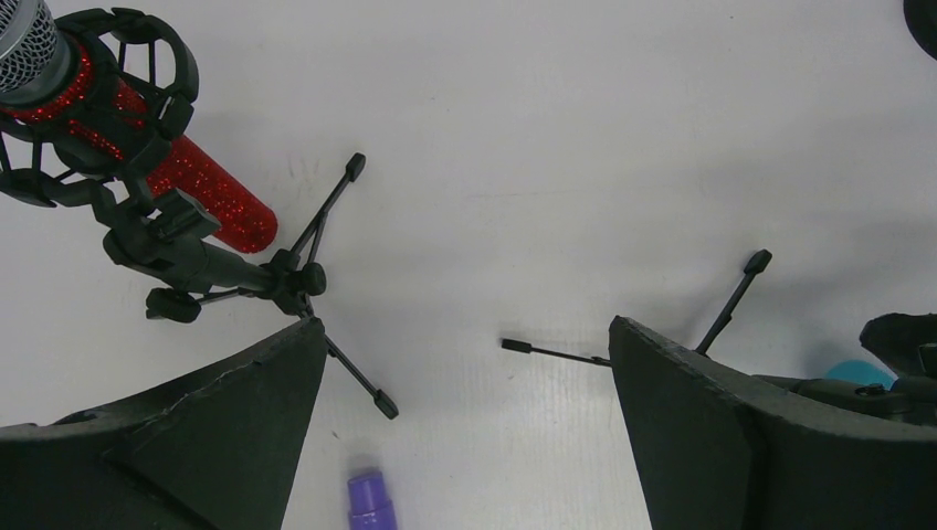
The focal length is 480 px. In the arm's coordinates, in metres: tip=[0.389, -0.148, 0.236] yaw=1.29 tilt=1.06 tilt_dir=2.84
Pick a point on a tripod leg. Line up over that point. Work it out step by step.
Tripod leg: pixel (385, 403)
Where the gripper would land: (466, 345)
Error right in the image ≈ -0.058 m
Error up in the image ≈ -0.042 m
Image right, in the arm's axes = (cos(yaw), sin(yaw)) = (cos(1.29), sin(1.29)) = (0.277, 0.961)
Image up, in the arm's axes = (-sin(yaw), cos(yaw)) = (-0.961, 0.277)
Move = error right · image right + error up · image up = -0.058 · (0.277, 0.961) + (-0.042) · (-0.961, 0.277) = (0.024, -0.067) m
Target = tip + move = (0.389, -0.148) + (0.024, -0.067) = (0.413, -0.215) m
Distance to move = √(0.024² + (-0.067)²) = 0.071 m
Lined up before the move (within 0.02 m)? 0.071 ≥ 0.02, so no
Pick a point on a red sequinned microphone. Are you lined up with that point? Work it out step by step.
Red sequinned microphone: pixel (112, 124)
Where the gripper would land: (466, 345)
Error right in the image ≈ -0.146 m
Error up in the image ≈ 0.085 m
Image right, in the arm's axes = (cos(yaw), sin(yaw)) = (cos(1.29), sin(1.29)) = (0.277, 0.961)
Image up, in the arm's axes = (-sin(yaw), cos(yaw)) = (-0.961, 0.277)
Move = error right · image right + error up · image up = -0.146 · (0.277, 0.961) + 0.085 · (-0.961, 0.277) = (-0.122, -0.117) m
Target = tip + move = (0.389, -0.148) + (-0.122, -0.117) = (0.267, -0.265) m
Distance to move = √((-0.122)² + (-0.117)²) = 0.169 m
Lined up (within 0.02 m)? 0.169 ≥ 0.02, so no
